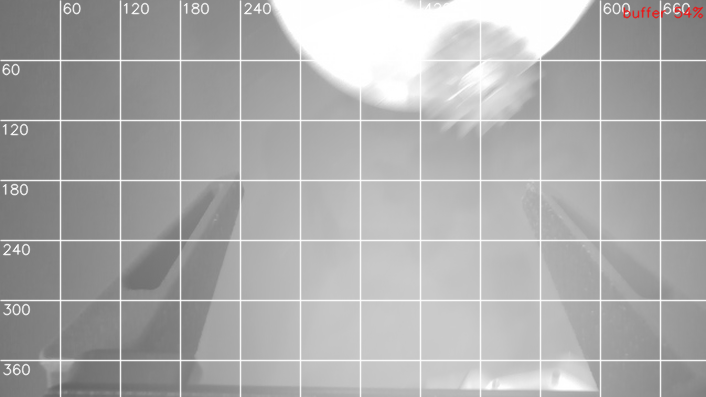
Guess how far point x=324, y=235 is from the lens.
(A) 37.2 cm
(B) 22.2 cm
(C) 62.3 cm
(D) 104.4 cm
(B)

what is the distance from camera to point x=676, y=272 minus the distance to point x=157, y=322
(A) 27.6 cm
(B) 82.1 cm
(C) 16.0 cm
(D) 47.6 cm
(C)

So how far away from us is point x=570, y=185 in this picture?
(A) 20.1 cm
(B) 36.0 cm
(A)

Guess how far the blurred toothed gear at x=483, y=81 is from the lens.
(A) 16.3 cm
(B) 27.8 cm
(A)

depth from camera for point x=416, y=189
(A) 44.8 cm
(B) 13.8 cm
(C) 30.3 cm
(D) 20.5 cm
(D)

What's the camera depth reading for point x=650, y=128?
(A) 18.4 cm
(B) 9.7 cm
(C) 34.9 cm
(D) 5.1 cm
(A)

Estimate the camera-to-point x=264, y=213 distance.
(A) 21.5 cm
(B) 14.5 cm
(A)

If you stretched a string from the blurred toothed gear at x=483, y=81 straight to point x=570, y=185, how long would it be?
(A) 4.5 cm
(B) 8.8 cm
(B)

